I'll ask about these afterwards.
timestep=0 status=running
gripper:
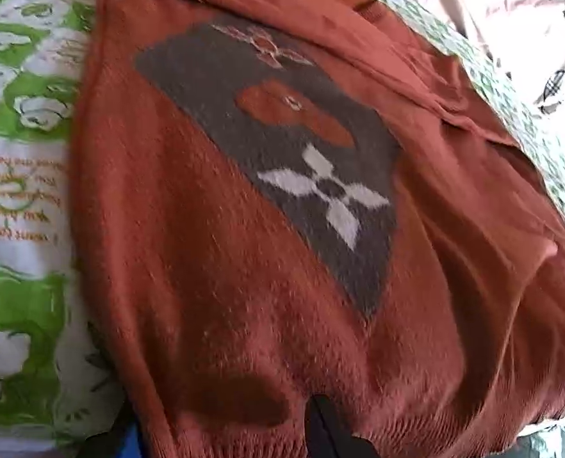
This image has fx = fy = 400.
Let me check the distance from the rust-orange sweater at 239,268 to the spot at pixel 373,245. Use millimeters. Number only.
70
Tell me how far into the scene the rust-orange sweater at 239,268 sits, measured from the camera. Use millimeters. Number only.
126
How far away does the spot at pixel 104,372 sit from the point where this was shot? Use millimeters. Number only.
102
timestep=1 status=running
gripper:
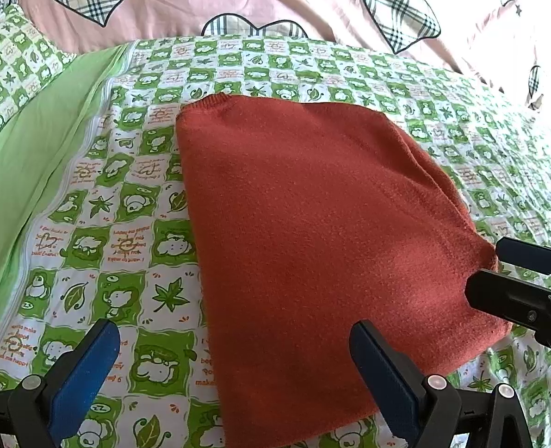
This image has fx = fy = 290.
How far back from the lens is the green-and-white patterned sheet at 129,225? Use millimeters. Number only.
226
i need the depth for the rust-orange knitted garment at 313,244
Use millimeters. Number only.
201
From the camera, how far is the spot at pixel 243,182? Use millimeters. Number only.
239
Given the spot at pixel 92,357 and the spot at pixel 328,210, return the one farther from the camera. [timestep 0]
spot at pixel 328,210
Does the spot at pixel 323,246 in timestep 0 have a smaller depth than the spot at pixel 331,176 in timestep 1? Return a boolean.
True
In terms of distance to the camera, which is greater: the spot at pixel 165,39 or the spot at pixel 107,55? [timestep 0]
spot at pixel 165,39
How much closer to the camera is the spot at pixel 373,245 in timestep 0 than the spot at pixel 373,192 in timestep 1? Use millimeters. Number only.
67
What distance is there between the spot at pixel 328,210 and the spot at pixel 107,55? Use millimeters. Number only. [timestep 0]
125
